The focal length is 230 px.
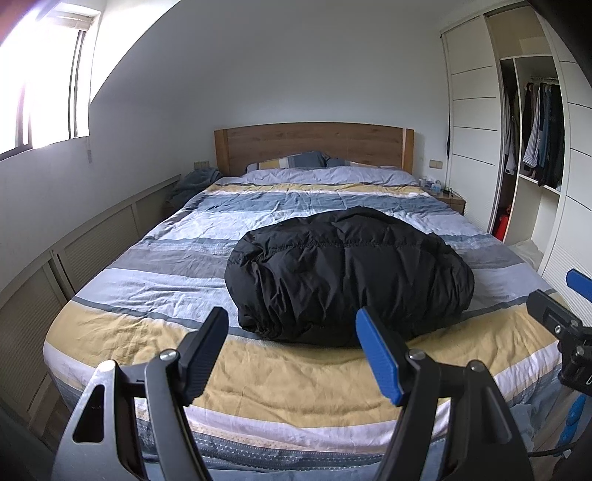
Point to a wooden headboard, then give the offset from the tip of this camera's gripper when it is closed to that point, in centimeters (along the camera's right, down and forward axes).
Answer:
(311, 146), offset (15.7, -91.8, 170.3)

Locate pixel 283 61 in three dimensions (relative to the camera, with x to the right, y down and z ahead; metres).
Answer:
(-0.087, -1.672, 1.519)

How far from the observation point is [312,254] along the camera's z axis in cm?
41.5

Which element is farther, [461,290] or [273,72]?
[273,72]

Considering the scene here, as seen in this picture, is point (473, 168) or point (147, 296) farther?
point (473, 168)

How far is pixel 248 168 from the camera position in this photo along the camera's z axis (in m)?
1.865

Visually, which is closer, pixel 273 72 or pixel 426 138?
pixel 273 72

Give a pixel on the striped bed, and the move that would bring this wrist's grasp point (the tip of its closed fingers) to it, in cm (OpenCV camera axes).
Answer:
[155,326], offset (-31.0, 14.0, 29.3)

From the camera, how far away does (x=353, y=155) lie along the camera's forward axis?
1847 mm

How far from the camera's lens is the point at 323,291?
36.6 centimetres

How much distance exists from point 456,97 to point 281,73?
1.723 m

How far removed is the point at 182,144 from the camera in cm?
185.6

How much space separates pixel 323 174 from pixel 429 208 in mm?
830

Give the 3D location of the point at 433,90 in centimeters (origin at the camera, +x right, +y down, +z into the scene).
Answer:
(138.9, -156.6, 150.7)

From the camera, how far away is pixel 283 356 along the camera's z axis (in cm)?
37.8

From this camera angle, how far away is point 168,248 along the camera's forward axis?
76.3 cm

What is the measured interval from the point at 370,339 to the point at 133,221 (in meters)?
1.761

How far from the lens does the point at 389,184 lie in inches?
61.10

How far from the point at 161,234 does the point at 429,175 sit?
233.7 centimetres
